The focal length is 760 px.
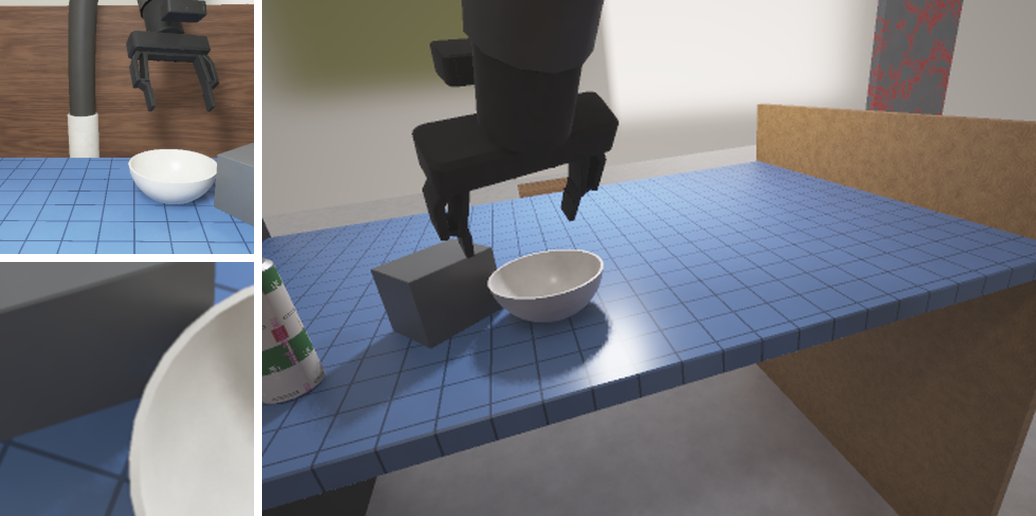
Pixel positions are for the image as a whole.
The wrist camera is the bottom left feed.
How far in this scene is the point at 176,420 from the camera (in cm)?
25.6

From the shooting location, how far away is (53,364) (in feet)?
0.829

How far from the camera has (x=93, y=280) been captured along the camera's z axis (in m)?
0.220

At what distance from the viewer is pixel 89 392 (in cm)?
27.7

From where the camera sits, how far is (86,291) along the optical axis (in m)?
0.221
